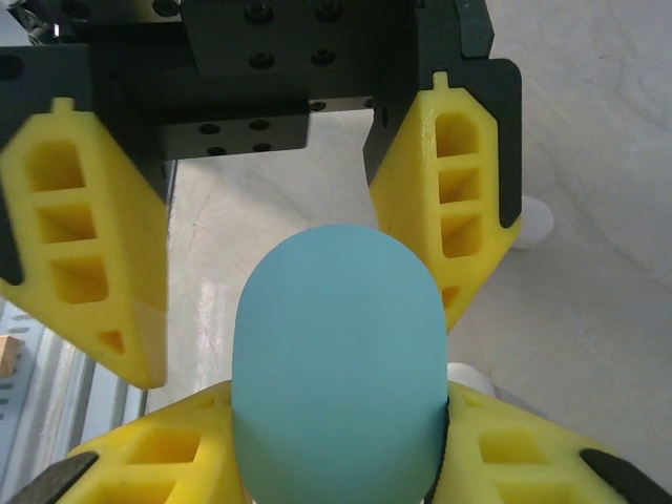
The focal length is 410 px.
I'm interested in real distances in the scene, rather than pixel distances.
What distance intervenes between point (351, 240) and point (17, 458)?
350mm

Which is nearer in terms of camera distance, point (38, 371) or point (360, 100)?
point (360, 100)

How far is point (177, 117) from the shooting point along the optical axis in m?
0.118

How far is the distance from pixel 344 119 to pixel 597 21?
308 mm

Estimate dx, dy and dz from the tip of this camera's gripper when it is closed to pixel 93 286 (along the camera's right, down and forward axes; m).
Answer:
(-0.056, -0.028, 0.001)

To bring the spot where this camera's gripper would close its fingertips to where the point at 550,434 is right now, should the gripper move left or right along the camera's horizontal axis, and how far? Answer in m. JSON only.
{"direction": "right", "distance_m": 0.035}

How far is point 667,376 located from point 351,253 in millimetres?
327

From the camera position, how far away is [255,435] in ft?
0.235

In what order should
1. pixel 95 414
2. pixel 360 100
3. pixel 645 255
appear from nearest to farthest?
pixel 360 100, pixel 95 414, pixel 645 255

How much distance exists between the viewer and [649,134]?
381mm

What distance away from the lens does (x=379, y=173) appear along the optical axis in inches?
5.03

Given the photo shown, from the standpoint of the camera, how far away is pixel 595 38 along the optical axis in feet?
1.445

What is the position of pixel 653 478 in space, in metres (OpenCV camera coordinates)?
(0.207, 0.144, 0.263)

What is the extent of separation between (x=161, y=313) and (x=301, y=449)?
5.5 centimetres

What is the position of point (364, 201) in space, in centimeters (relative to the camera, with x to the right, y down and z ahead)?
(3.0, -4.7, 37.0)

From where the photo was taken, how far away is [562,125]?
39.3cm

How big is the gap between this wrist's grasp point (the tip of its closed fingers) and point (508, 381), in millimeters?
245

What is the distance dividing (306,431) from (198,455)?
19 millimetres

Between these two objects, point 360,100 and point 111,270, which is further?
point 360,100

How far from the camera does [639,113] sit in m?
0.392

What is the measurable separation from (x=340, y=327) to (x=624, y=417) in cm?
30.2

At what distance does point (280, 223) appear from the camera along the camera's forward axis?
36.6 cm

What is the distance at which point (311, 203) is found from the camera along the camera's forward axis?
1.223ft

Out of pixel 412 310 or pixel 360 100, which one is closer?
pixel 412 310

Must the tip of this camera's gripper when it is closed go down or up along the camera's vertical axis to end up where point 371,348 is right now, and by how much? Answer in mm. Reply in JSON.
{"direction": "up", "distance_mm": 18}

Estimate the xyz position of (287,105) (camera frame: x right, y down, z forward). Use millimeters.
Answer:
(-13, -45, 125)

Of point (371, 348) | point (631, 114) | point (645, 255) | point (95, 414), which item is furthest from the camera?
point (631, 114)
